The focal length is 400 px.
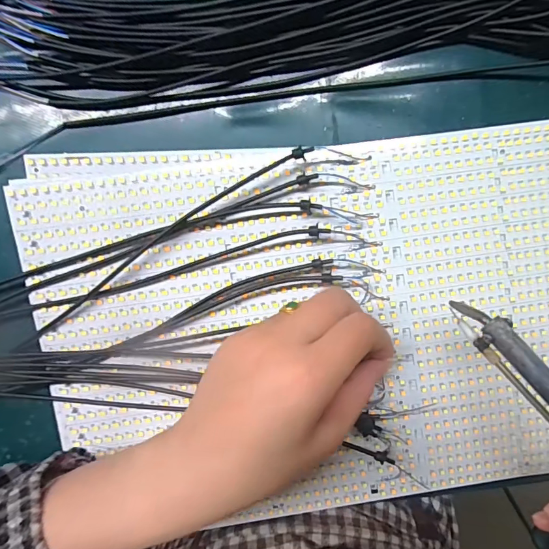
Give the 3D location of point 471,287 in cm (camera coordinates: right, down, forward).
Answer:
(13.2, 0.9, 24.7)

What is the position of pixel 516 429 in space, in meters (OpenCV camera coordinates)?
(0.170, 0.109, 0.246)

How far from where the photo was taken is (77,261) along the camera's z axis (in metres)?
0.275

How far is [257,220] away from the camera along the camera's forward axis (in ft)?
0.862

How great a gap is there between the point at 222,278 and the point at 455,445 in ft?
0.644

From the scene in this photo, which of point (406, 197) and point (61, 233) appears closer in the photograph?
point (406, 197)

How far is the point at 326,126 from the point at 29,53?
17.4cm

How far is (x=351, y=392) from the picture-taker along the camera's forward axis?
208mm

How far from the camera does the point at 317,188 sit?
0.847 feet

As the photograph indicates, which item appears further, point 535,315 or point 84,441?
point 84,441

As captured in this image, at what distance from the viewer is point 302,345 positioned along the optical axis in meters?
0.185

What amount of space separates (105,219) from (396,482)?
26.0 cm

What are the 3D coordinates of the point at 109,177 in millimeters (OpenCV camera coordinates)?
(-97, -58, 274)

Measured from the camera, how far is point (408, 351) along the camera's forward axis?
25.3 centimetres

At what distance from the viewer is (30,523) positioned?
0.202 meters

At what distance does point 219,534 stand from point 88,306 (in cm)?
19.9

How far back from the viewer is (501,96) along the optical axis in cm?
24.6

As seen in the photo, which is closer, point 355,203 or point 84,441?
point 355,203

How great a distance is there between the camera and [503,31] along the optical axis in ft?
0.779

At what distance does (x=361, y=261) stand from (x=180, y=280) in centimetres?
11.7

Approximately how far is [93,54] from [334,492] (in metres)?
0.312
